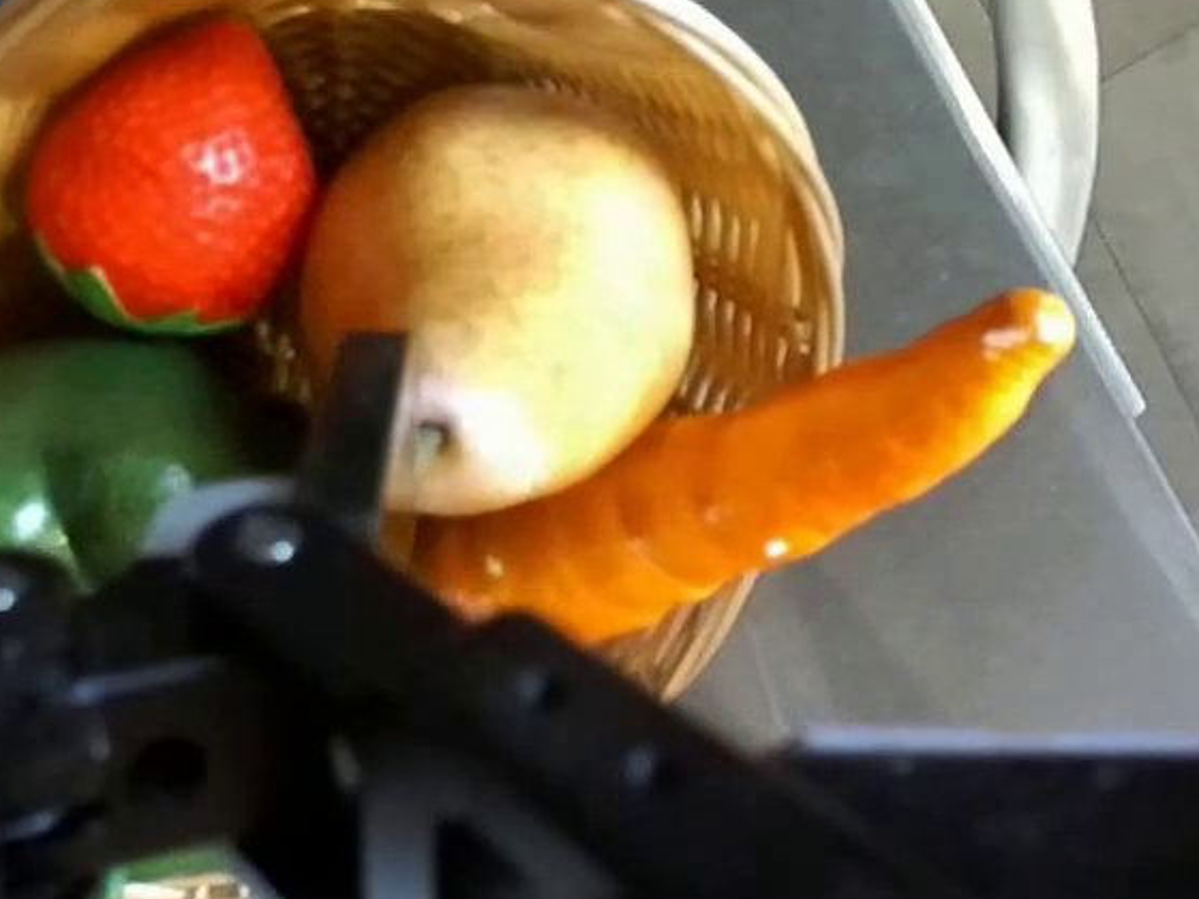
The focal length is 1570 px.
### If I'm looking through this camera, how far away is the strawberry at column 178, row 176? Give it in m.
0.220 m

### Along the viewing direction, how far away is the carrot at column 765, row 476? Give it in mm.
222 mm

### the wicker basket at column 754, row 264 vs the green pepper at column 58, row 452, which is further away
The wicker basket

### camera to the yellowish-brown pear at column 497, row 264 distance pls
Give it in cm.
21.8 cm

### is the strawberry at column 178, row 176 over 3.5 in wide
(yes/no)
No

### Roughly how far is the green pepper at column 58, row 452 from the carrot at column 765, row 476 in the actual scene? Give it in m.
0.099 m

